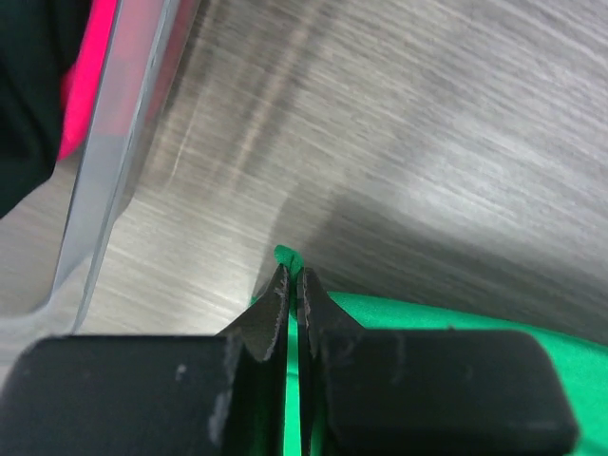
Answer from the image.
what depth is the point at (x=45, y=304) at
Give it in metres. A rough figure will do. About 0.13 m.
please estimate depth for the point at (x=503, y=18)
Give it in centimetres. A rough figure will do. About 15 cm.
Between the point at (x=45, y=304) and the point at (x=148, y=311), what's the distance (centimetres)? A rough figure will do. About 11 cm.
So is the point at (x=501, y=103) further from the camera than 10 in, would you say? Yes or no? No.
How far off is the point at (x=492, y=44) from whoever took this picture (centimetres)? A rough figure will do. About 15 cm.
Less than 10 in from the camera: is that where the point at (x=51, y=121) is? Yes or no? Yes.
